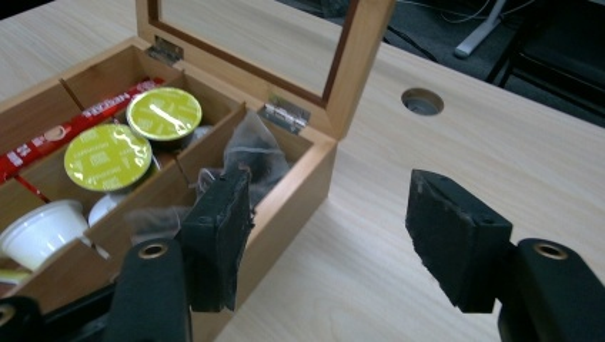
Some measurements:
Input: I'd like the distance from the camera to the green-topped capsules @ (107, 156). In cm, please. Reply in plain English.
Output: In this image, the depth of the green-topped capsules @ (107, 156) is roughly 21.2 centimetres.
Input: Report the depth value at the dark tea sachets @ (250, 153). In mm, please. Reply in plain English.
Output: The dark tea sachets @ (250, 153) appears at a camera distance of 216 millimetres.
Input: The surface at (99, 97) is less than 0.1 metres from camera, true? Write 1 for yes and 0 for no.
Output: 0
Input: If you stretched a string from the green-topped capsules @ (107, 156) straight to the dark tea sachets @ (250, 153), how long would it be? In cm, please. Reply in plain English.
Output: The green-topped capsules @ (107, 156) and the dark tea sachets @ (250, 153) are 9.8 centimetres apart.
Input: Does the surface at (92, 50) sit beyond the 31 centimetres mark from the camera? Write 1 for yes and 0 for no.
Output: 1
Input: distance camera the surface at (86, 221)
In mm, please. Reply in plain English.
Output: Measured from the camera, the surface at (86, 221) is 223 millimetres away.
